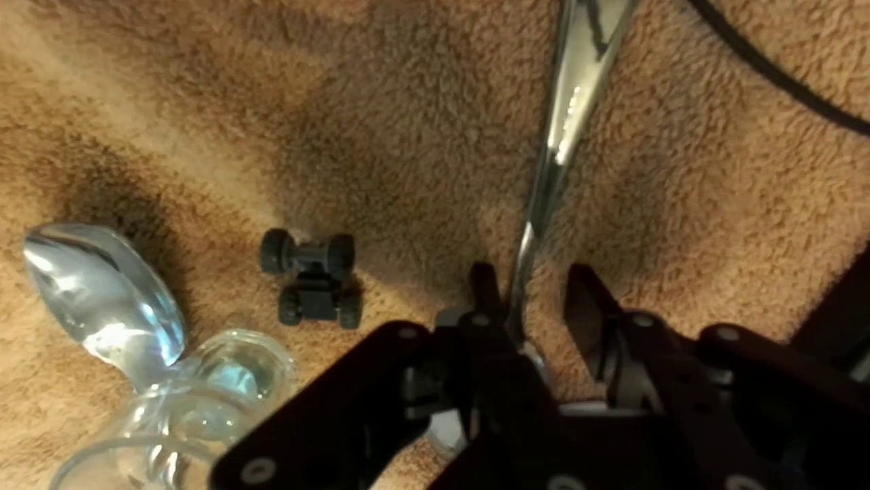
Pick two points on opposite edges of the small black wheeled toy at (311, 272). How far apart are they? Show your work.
Real span ≈ 2.5 cm
Opposite edges: (308, 320), (313, 242)
Span in the image = √((313 - 308)² + (320 - 242)²) = 78 px
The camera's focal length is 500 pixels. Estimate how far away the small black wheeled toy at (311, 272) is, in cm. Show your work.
Distance = focal length · real span / span in the image = 500 · 2.5 / 78 = 16.0 cm
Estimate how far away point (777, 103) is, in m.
0.145
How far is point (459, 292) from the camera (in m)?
0.165
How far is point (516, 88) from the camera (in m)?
0.142
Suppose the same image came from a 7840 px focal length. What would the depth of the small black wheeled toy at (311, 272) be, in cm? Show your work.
Distance = focal length · real span / span in the image = 7840 · 2.5 / 78 = 251.3 cm
